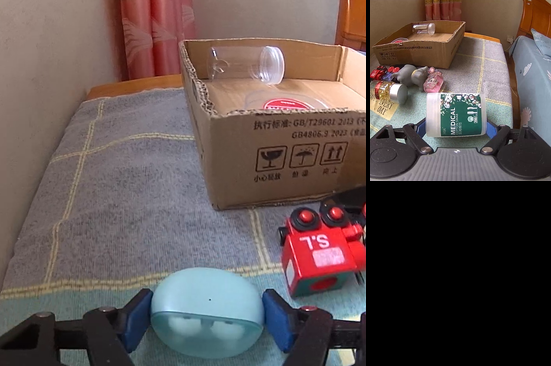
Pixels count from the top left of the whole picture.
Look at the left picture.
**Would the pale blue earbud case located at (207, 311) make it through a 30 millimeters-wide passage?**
nope

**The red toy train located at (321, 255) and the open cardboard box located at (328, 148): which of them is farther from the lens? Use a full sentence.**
Of the red toy train located at (321, 255) and the open cardboard box located at (328, 148), the one with the larger depth is the open cardboard box.

